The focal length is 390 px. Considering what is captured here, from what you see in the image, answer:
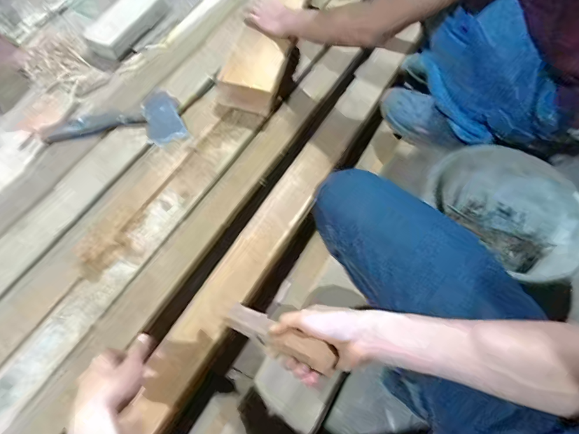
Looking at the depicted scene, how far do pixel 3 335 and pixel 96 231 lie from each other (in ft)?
0.679

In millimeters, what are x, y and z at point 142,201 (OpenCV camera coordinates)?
(-274, -29, 736)

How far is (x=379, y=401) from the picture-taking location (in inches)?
27.95

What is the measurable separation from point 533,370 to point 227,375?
513 mm

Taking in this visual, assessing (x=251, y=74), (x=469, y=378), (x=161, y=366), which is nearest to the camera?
(x=469, y=378)

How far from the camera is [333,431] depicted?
702 mm

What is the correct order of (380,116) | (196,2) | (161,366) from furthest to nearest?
(196,2) → (380,116) → (161,366)

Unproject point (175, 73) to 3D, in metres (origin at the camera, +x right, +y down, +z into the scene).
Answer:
(-0.283, -0.358, 0.981)

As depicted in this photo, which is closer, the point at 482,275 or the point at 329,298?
the point at 482,275

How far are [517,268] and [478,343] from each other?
1.437ft

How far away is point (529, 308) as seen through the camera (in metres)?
0.451

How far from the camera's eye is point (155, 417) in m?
0.579

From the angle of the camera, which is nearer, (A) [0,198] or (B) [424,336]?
(B) [424,336]

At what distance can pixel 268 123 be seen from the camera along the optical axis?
2.914 feet

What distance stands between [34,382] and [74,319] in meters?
0.099

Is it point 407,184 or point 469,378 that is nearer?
point 469,378

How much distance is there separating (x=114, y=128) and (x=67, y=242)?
0.255m

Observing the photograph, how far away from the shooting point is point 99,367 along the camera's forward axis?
0.438 m

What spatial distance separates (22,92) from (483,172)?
115.9cm

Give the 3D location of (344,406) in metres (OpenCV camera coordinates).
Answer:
(0.100, 0.344, 0.713)

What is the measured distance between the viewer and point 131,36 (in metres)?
1.170

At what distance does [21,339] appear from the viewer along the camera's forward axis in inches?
23.81

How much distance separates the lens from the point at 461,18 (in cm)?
64.4
